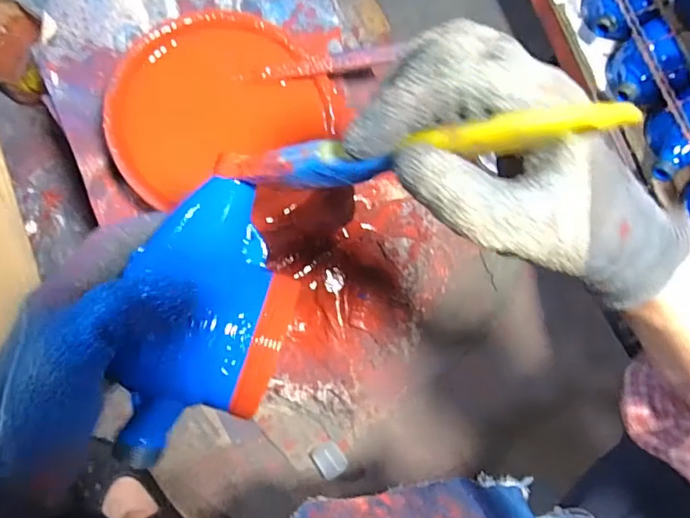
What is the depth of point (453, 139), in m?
0.200
